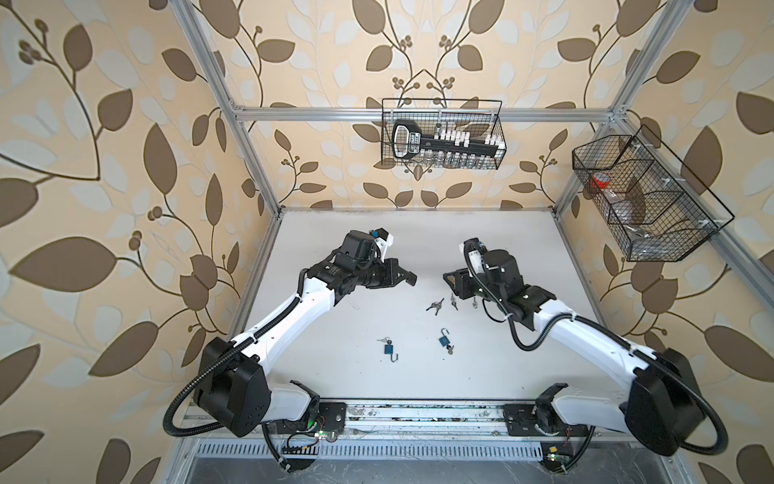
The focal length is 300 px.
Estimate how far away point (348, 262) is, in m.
0.624
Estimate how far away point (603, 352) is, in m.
0.469
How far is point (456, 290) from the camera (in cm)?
75.4
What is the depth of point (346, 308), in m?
0.965
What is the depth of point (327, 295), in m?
0.546
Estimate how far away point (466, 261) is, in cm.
62.0
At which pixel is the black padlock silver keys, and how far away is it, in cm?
(437, 305), 95.6 cm
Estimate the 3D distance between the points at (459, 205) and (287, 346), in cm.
93.5
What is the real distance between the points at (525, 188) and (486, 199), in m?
0.156
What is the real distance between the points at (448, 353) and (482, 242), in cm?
35.9
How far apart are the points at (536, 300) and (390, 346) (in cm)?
45.3
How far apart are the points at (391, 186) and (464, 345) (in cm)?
64.5
